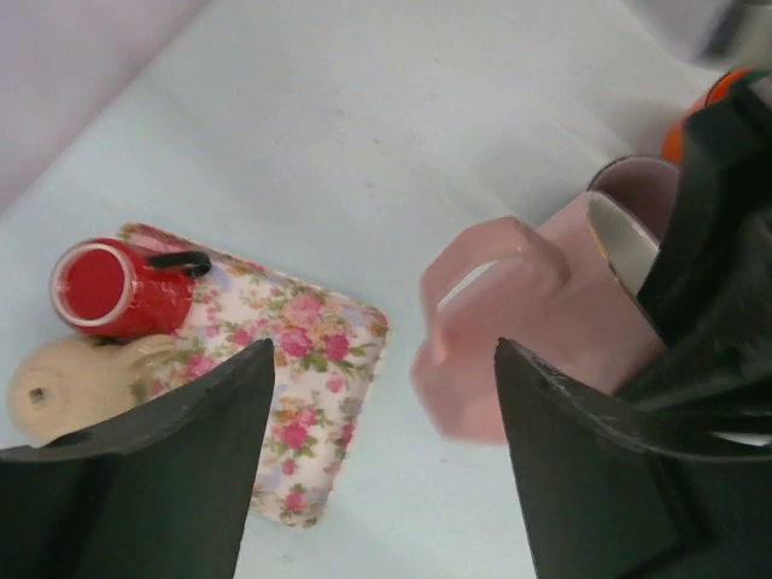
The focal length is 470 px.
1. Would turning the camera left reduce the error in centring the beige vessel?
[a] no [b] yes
[b]
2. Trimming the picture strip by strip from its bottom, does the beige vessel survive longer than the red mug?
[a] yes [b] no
[b]
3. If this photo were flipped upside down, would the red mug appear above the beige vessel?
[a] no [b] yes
[a]
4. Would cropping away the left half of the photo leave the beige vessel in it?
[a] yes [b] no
[b]
